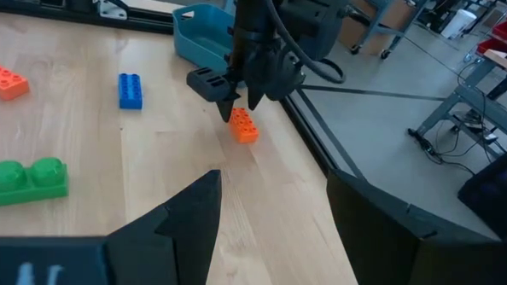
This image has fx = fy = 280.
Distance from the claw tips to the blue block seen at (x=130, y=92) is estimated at 36.6cm.
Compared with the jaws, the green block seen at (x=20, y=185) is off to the left.
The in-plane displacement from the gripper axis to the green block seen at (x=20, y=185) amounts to 23.4cm left and 8.6cm down.
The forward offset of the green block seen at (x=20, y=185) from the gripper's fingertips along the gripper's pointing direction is 13.6cm.
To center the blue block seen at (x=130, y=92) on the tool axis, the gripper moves 18.8cm left and 3.2cm down.
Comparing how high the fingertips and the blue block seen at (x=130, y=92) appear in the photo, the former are lower.
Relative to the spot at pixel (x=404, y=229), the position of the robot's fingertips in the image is higher.
